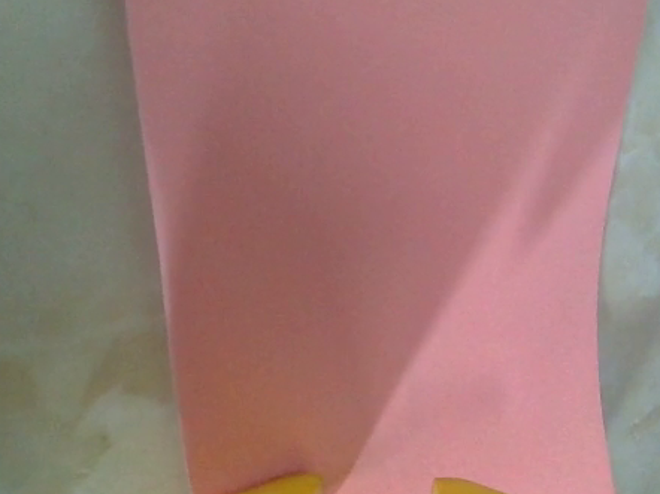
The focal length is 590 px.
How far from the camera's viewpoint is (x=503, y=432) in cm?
12.0

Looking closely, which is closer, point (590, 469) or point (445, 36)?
point (445, 36)

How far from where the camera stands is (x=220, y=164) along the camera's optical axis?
0.253 ft

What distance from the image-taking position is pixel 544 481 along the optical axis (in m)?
0.133

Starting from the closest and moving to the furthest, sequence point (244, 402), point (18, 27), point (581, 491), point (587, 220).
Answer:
point (18, 27) → point (244, 402) → point (587, 220) → point (581, 491)

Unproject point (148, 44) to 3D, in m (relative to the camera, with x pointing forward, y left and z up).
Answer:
(0.070, 0.020, 0.023)

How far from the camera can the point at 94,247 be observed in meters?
0.071

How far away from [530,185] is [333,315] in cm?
4.8

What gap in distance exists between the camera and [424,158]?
0.312 ft

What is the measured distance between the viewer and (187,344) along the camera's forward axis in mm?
79

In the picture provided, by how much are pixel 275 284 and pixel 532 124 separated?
0.190ft

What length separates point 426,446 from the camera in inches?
4.23

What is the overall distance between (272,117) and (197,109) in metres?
0.010

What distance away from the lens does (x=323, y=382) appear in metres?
0.092

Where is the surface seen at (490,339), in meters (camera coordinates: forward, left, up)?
(0.113, -0.032, -0.018)

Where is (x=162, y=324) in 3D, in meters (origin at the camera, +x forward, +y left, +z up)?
(0.077, 0.021, -0.010)

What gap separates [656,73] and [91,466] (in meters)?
0.132

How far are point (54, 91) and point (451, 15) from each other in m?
0.059

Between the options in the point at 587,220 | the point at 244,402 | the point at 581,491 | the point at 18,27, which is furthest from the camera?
the point at 581,491

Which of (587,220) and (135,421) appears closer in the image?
(135,421)

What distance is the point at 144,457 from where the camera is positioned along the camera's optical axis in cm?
7.8

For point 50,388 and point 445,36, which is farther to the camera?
point 445,36
